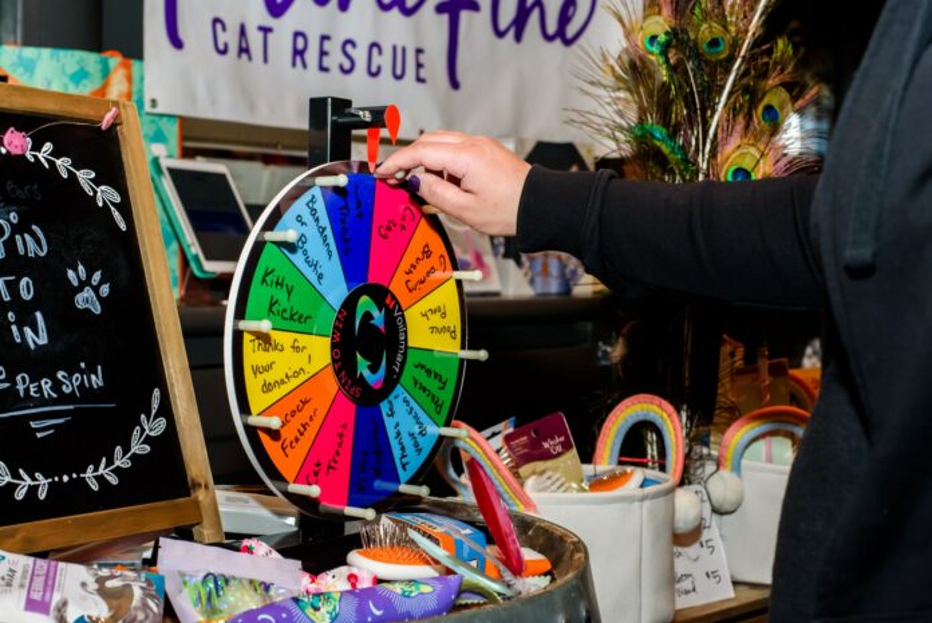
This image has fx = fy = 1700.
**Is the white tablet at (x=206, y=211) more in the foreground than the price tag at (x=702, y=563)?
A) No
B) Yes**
A

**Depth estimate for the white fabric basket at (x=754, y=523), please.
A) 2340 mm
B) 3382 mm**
A

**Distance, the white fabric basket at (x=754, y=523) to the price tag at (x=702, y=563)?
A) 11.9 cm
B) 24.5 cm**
A

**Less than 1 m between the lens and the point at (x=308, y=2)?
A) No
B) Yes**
A

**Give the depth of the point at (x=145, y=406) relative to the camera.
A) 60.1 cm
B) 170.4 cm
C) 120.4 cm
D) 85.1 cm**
B

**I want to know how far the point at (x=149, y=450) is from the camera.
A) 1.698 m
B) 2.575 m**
A

